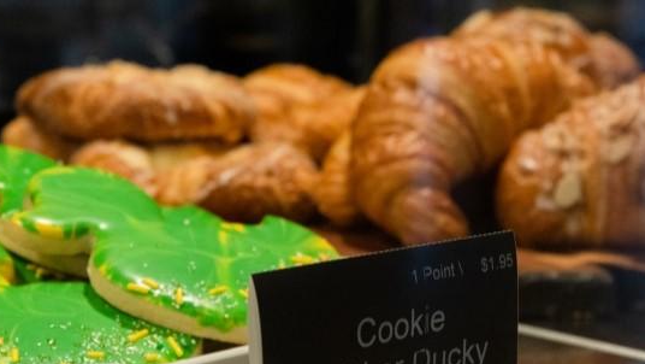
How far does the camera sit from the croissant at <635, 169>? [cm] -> 91.2 cm
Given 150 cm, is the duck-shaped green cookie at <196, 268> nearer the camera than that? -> Yes
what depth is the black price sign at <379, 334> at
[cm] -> 64.7 cm
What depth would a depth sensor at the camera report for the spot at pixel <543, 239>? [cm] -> 91.4 cm
